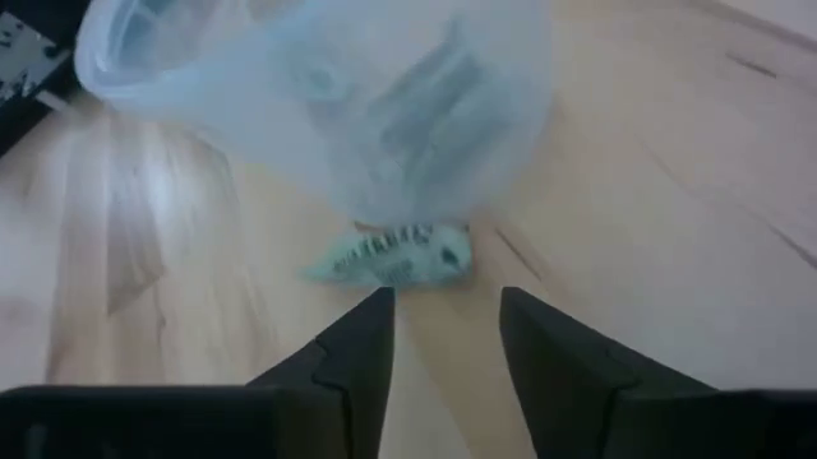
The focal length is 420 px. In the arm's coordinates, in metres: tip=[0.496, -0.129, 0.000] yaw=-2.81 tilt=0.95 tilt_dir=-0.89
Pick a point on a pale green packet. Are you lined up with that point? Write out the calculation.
Pale green packet: at (418, 254)
Spot straight below the gripper: (463, 314)
Gap right in the image: about -0.010 m
Gap up in the image: about 0.017 m
Image right, in the arm's axes = (cos(yaw), sin(yaw)) = (cos(-2.81), sin(-2.81)) = (-0.946, -0.326)
Image up, in the arm's axes = (-sin(yaw), cos(yaw)) = (0.326, -0.946)
Move = gap right * image right + gap up * image up = -0.010 * (-0.946, -0.326) + 0.017 * (0.326, -0.946) = (0.015, -0.013) m
Goal = tip + move = (0.496, -0.129) + (0.015, -0.013) = (0.511, -0.142) m
Length of the move = sqrt(0.015^2 + (-0.013)^2) = 0.01985 m
Lined up (within 0.02 m)? 0.01985 < 0.02, so yes
